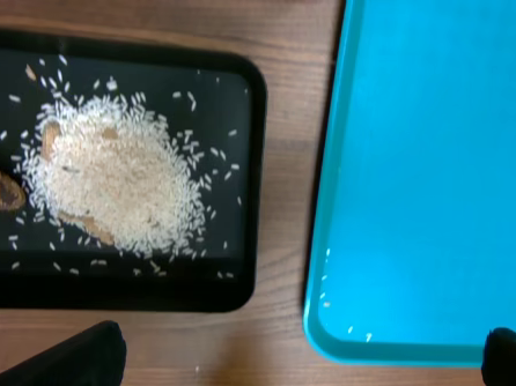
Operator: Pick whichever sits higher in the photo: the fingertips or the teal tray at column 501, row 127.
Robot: the teal tray at column 501, row 127
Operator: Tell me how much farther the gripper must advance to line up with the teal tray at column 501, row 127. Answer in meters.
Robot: 0.237 m
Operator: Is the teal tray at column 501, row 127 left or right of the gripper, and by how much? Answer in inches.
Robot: 6.4 in right
